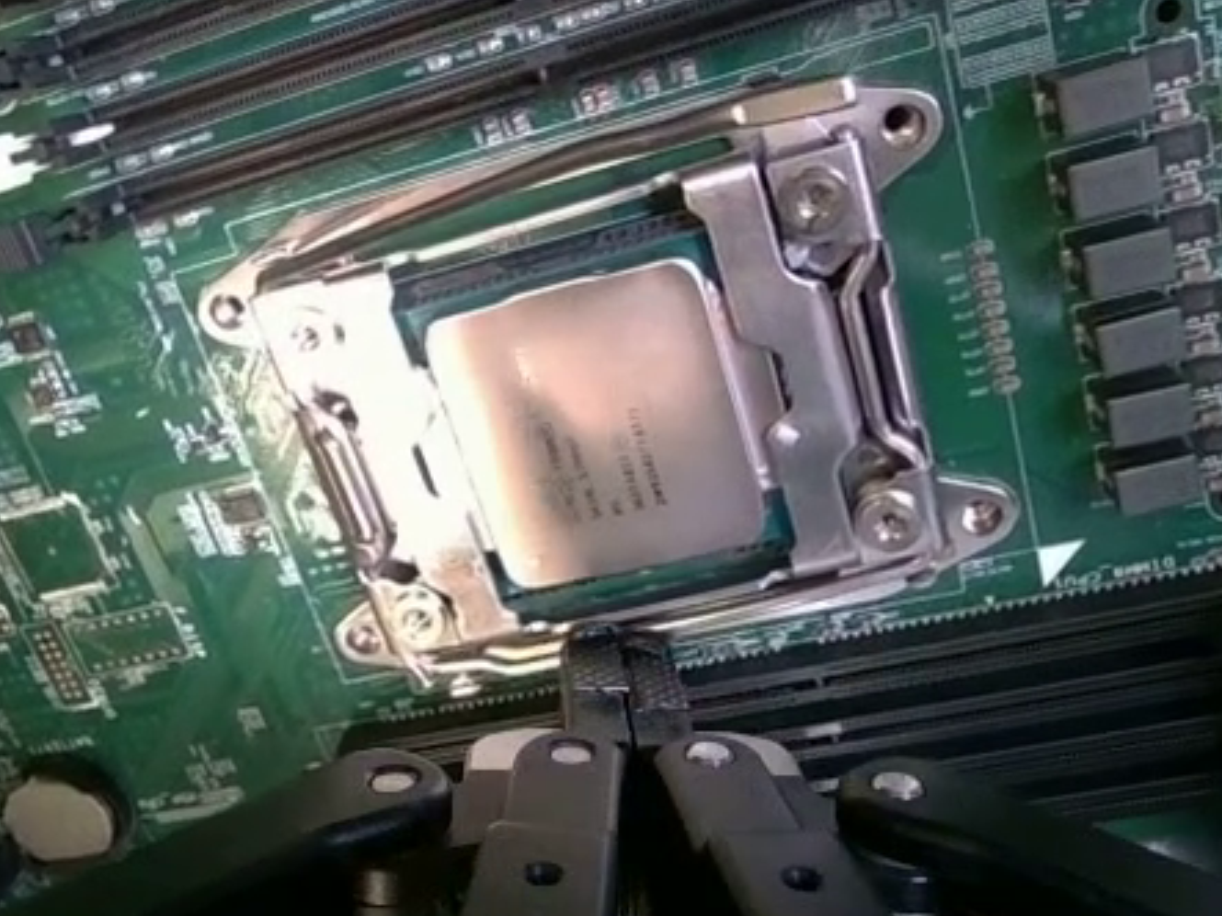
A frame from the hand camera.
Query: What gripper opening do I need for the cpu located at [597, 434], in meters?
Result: Approximately 0.039 meters.
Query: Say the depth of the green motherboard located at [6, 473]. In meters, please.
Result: About 0.171 meters.
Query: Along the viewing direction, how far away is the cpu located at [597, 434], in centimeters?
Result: 14.6 centimeters from the camera.
